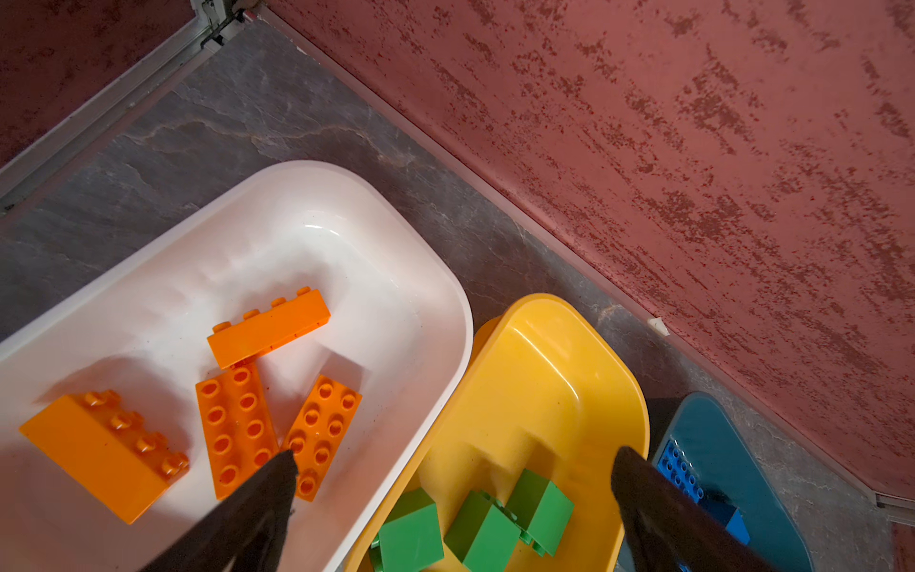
### How far in the gripper's pointing direction does the green brick at pixel (x=538, y=503) lie beyond the fingertips? Roughly is fine. Say it as you would aloud.
eight centimetres

### Sideways move to line up with the green brick at pixel (x=538, y=503), please. Roughly is fine. Say it as you would aloud.
seven centimetres to the right

### Vertical misalignment, gripper frame, to the green brick at pixel (x=538, y=503): how much and which way? Roughly is fine. Say it as you would aloud.
sixteen centimetres down

